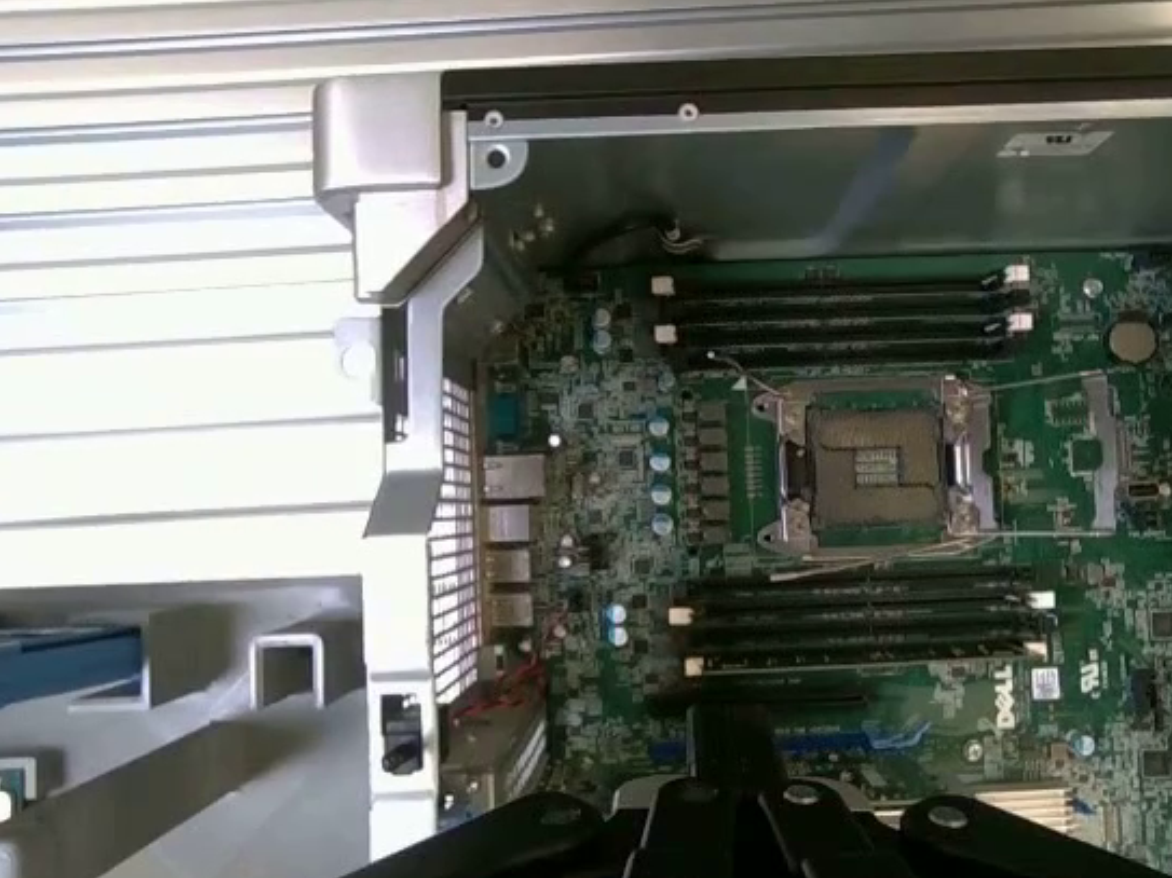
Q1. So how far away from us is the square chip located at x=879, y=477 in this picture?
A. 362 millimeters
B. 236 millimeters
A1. A

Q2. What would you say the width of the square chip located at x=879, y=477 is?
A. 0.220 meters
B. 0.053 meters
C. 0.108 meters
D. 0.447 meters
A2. B

